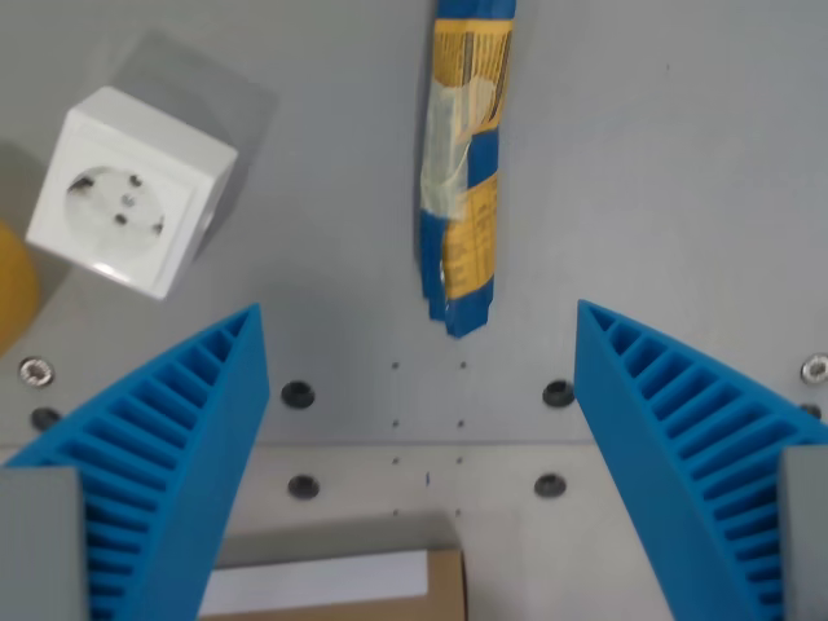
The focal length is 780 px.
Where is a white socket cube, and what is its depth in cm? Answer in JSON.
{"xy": [130, 188], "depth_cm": 33.5}
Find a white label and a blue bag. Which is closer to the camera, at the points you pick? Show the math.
White label: pixel (337, 582), depth ≈ 44.5 cm
Blue bag: pixel (462, 168), depth ≈ 33.4 cm
Comparison: 33.4 < 44.5
Closer: blue bag
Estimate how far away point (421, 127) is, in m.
0.360
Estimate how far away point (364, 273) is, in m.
0.391
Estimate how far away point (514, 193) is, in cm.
37.4
